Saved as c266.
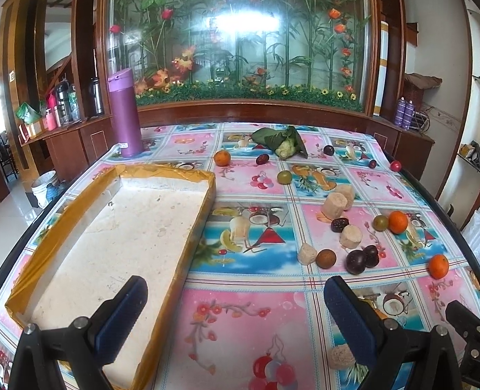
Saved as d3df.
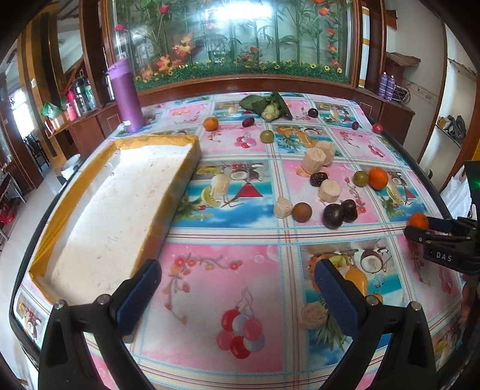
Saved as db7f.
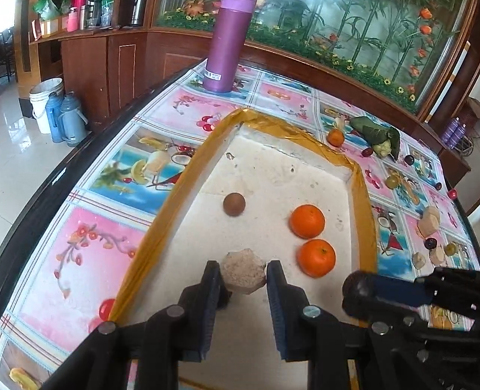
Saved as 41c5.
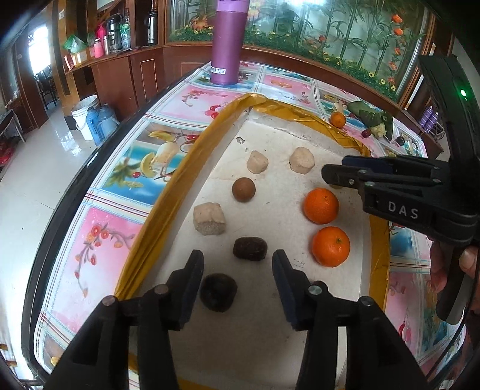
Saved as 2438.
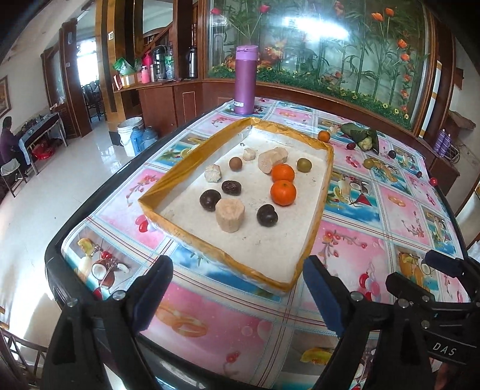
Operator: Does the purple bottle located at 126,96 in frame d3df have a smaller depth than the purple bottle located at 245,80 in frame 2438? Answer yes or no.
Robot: yes
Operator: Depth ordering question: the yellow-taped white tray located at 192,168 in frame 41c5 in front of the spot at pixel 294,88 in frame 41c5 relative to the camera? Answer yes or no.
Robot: yes
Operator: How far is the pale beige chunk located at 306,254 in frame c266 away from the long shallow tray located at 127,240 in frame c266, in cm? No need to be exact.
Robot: 22
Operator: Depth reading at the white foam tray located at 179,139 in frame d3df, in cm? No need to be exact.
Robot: 28
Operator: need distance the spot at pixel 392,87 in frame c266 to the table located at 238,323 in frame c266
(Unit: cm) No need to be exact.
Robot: 175
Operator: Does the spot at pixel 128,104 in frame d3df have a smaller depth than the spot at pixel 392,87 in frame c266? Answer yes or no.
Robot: yes
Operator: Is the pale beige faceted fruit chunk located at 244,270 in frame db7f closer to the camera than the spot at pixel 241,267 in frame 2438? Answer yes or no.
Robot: yes
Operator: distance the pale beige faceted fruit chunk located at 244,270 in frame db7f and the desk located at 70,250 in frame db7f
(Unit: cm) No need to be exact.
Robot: 16
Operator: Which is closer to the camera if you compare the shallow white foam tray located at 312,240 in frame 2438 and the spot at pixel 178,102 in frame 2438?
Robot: shallow white foam tray located at 312,240 in frame 2438
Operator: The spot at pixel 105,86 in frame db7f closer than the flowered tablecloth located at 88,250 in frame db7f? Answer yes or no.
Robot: no
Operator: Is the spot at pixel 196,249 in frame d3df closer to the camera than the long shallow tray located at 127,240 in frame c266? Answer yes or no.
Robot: yes
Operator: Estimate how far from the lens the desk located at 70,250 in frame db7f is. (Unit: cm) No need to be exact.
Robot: 16
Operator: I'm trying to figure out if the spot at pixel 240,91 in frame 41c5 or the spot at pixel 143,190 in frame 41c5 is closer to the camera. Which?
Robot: spot at pixel 143,190 in frame 41c5
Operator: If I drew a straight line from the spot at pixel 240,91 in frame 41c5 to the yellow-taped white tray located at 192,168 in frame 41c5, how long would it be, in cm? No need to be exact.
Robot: 27
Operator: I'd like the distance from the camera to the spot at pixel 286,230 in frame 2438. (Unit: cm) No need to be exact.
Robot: 22
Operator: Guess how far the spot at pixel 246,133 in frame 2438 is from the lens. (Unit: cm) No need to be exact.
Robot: 36
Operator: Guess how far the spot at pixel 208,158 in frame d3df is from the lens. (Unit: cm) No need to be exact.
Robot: 29
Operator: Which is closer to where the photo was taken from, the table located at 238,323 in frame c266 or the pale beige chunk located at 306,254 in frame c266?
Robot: table
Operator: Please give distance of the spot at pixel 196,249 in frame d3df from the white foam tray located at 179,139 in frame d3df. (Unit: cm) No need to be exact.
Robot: 19
